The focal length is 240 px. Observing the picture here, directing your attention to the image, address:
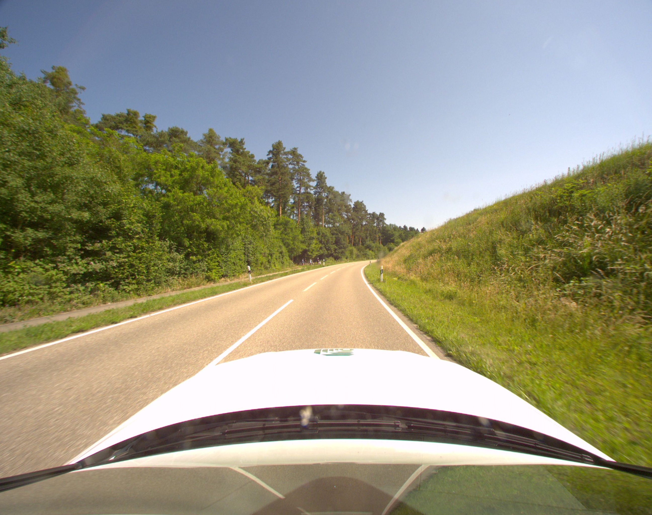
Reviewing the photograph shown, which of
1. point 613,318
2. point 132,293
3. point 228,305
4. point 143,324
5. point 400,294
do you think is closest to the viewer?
point 613,318

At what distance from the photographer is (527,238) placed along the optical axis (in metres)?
9.36

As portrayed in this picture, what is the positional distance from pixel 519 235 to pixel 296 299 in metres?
9.43

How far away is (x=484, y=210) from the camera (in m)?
16.4

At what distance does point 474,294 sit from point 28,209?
14220 mm

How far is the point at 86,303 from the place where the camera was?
928 centimetres

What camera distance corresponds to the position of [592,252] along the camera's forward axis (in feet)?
19.9

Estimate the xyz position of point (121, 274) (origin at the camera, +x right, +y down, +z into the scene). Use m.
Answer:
(-9.13, 0.78, 10.66)

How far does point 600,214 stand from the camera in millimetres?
7282

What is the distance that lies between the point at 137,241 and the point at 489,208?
20220 millimetres

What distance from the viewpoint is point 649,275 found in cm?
458

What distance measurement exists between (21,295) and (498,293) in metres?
14.4

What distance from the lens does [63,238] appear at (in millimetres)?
9090

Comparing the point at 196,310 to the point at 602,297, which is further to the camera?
the point at 196,310

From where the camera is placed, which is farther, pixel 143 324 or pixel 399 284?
pixel 399 284

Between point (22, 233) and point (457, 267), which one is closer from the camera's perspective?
point (22, 233)

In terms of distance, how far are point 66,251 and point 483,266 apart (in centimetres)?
1671

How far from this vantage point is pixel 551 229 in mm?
8573

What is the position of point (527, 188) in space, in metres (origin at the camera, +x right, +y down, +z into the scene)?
(10.19, -3.42, 12.60)

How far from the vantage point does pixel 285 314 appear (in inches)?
254

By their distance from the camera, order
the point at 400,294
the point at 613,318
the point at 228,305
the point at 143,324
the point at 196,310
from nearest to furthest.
1. the point at 613,318
2. the point at 143,324
3. the point at 196,310
4. the point at 228,305
5. the point at 400,294

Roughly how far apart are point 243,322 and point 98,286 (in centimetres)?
847

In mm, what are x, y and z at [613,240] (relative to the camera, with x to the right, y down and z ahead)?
(7105, -385, 6136)
